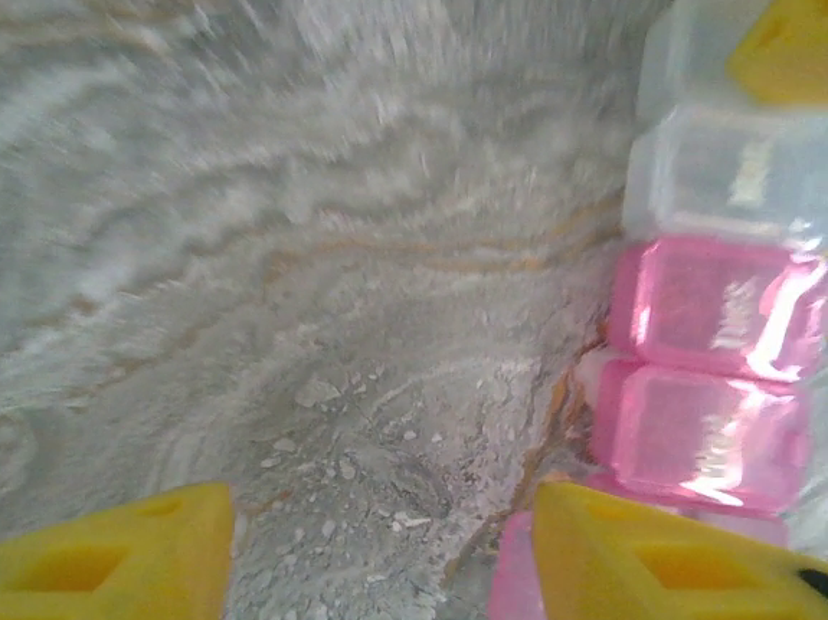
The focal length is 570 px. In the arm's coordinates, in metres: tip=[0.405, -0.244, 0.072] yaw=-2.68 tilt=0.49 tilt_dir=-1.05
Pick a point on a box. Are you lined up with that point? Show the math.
Box: at (713, 315)
Going straight down, the gripper lands at: (389, 449)
Offset right in the picture ≈ 0.071 m
Offset up in the picture ≈ 0.033 m
Picture right, in the arm's axes = (cos(yaw), sin(yaw)) = (cos(-2.68), sin(-2.68)) = (-0.895, -0.445)
Picture up, in the arm's axes = (-sin(yaw), cos(yaw)) = (0.445, -0.895)
Move = offset right * picture right + offset up * picture up = 0.071 * (-0.895, -0.445) + 0.033 * (0.445, -0.895) = (-0.049, -0.061) m
Target = tip + move = (0.405, -0.244) + (-0.049, -0.061) = (0.356, -0.305) m
Length of the move = sqrt((-0.049)^2 + (-0.061)^2) = 0.078 m
Lined up (within 0.02 m)? 0.078 >= 0.02, so no
